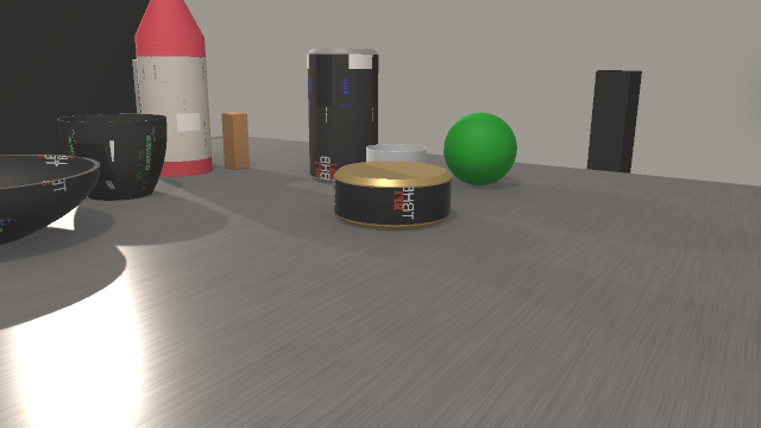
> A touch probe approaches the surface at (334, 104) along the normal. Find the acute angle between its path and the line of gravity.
About 90 deg.
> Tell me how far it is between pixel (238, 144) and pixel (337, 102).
About 0.142 m.
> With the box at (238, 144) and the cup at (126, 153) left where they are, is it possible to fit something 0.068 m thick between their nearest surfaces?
Yes.
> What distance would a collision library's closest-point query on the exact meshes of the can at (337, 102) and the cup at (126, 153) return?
About 0.127 m.
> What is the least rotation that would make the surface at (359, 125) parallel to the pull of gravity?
About 0 deg.
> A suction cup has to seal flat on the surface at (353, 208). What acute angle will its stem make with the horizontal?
About 0 deg.
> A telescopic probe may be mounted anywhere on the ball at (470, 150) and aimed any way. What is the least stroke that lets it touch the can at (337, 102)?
About 0.064 m.
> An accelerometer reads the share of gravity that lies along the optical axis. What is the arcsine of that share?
About 14 deg.
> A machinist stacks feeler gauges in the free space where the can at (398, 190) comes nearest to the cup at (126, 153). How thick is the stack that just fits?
About 0.156 m.
